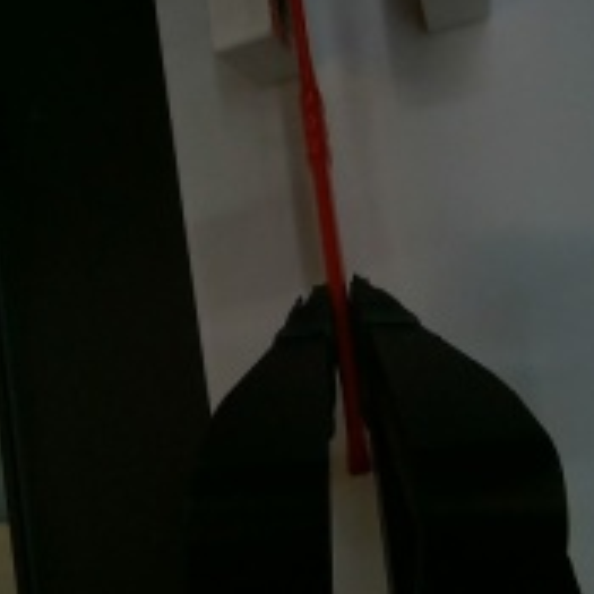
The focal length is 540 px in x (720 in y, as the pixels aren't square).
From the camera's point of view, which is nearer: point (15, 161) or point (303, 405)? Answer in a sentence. In the comparison between point (15, 161) and point (303, 405), the closer to the camera is point (303, 405).
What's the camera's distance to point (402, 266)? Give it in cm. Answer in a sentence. In this image, the depth of point (402, 266) is roughly 18.5 centimeters.
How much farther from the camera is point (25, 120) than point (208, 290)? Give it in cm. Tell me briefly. The range offset of point (25, 120) beyond point (208, 290) is 3.2 centimeters.
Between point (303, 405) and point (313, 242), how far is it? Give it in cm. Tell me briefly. From point (313, 242) to point (303, 405) it is 11.1 centimeters.
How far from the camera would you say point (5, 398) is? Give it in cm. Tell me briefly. The camera sees point (5, 398) at a depth of 24.5 centimeters.
